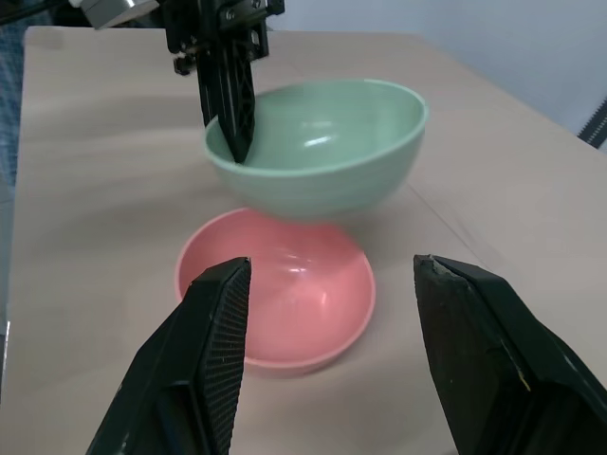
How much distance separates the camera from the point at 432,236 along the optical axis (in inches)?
15.11

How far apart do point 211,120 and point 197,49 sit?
43mm

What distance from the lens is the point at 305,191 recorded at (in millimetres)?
190

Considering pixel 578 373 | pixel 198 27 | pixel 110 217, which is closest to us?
pixel 578 373

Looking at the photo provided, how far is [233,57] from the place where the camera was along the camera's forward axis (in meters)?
0.220

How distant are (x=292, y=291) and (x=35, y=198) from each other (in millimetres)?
251

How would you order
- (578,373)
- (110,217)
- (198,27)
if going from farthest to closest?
(110,217)
(198,27)
(578,373)

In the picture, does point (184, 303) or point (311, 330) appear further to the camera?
point (311, 330)

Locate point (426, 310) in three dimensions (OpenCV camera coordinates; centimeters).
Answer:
(3.2, 2.1, 9.1)

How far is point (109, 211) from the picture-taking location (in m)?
0.340

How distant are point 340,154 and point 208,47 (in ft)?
0.385

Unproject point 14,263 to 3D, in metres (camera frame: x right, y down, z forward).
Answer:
(-0.216, 0.030, 0.284)

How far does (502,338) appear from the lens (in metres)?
0.061

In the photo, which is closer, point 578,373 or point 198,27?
point 578,373

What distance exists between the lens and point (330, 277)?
29.1 cm

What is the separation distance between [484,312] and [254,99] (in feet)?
0.694

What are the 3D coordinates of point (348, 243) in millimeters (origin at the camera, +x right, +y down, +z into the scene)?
(41, 14, 283)

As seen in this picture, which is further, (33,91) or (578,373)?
(33,91)

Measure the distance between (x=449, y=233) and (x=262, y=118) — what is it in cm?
24.0

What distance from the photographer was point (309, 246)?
0.975 feet

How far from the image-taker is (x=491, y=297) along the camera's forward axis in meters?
0.069

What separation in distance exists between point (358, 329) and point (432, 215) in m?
0.229

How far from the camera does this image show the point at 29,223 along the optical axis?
317 millimetres
